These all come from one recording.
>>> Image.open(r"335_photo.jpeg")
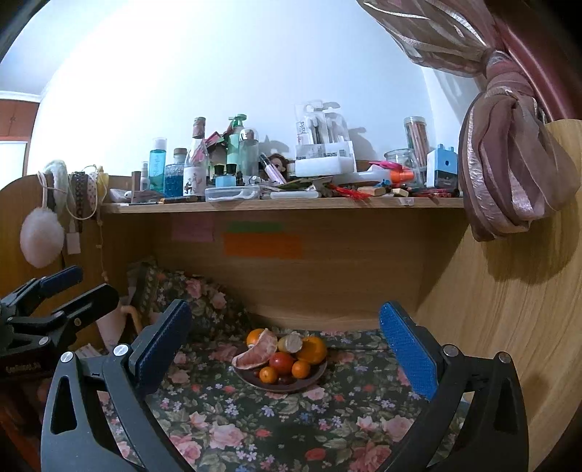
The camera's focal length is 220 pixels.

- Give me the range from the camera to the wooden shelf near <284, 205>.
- ~320 mm
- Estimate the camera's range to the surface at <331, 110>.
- ~440 mm
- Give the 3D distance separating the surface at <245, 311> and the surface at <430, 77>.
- ~801 mm
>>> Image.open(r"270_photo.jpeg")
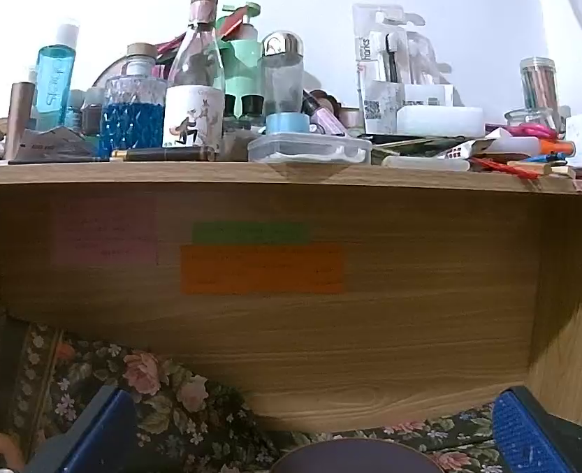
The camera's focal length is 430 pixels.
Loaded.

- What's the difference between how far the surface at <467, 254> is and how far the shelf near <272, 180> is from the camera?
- ~257 mm
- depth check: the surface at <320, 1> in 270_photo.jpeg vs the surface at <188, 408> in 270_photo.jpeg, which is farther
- the surface at <320, 1> in 270_photo.jpeg
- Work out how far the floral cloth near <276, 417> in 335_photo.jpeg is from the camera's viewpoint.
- ~279 mm
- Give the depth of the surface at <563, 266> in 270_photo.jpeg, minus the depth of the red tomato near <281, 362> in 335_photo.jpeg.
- 143 mm
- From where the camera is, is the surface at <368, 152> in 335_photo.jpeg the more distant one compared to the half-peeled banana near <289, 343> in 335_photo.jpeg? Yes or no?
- yes
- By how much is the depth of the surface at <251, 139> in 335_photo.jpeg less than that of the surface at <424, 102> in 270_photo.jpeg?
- 78 mm
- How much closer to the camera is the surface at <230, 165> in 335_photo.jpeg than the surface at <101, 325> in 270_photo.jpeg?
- 85 mm
